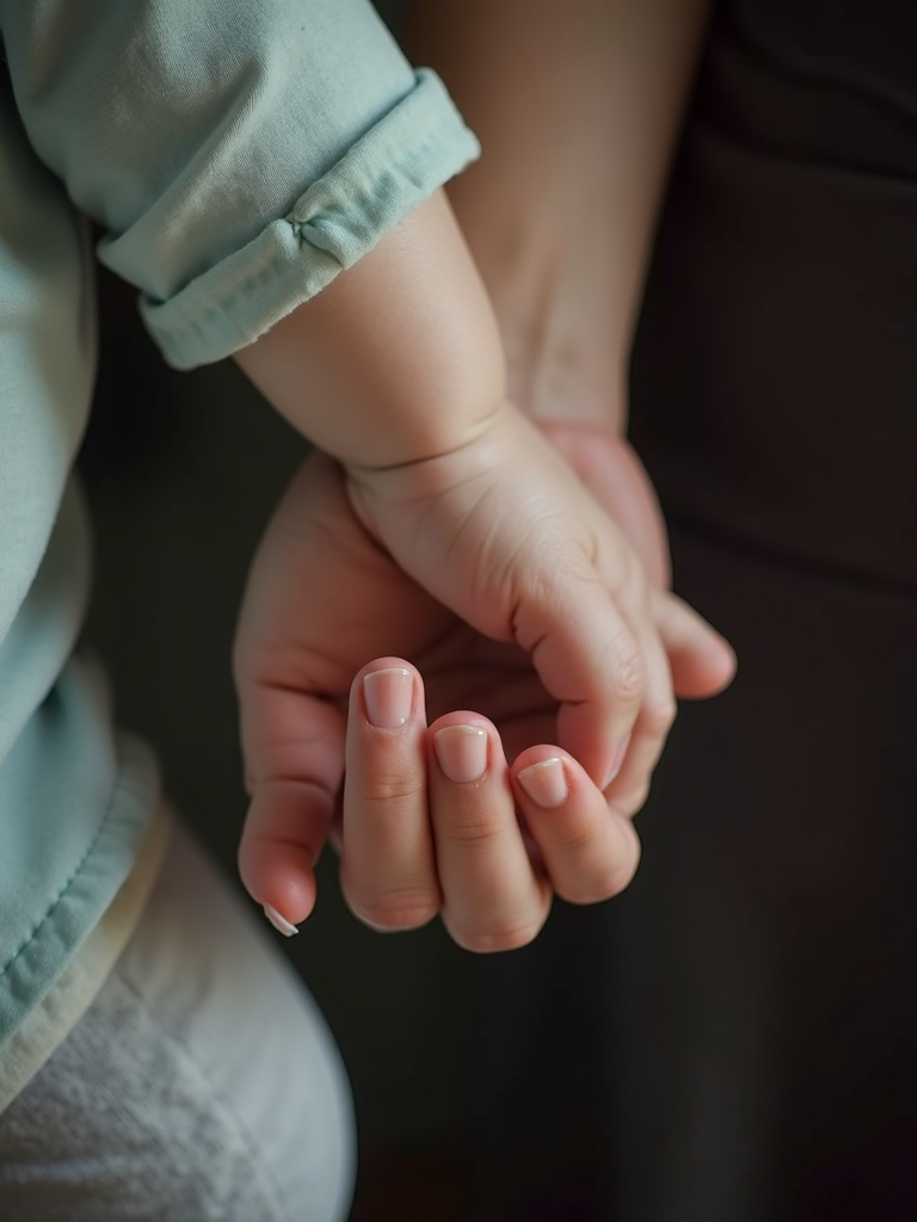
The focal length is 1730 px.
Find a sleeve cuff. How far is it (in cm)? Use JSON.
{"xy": [317, 230], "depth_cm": 32.5}
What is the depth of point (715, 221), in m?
0.414
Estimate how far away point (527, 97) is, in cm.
42.3
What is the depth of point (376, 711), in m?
0.327
